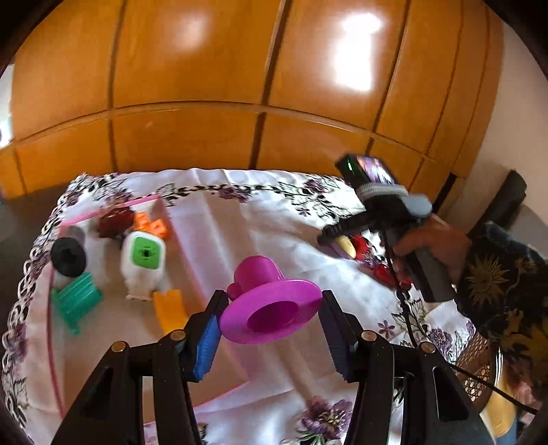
Query: Estimate the distance between the camera and the pink tray located at (174, 265). Report lengths in cm. Return JSON.
Result: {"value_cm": 24.6}
Query: Distance of the surface at (352, 278) from the lens? Report lengths in cm. Return JSON.
Result: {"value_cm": 30.6}
Query: How much distance lies between the pink tray located at (174, 265) and the surface at (352, 278), point to point? Report lengths in cm. Return JSON.
Result: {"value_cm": 25.6}
Query: Nearer to camera: the surface at (161, 280), or the surface at (340, 118)? Return JSON.
Result: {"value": "surface at (161, 280)"}
Query: How far off is the surface at (245, 382) from whoever took this picture? Report lengths in cm. Return JSON.
Result: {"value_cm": 14.7}
Query: If I drew a straight line from the surface at (228, 409) to the surface at (333, 307), how long would it be? Report lengths in cm. Return JSON.
Result: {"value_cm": 14.5}
Query: Tell which is farther away: the surface at (333, 307) or the surface at (126, 210). Return JSON.
Result: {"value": "surface at (126, 210)"}
Query: Distance of the surface at (228, 409) from the lens? Report lengths in cm. Return JSON.
Result: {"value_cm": 14.0}
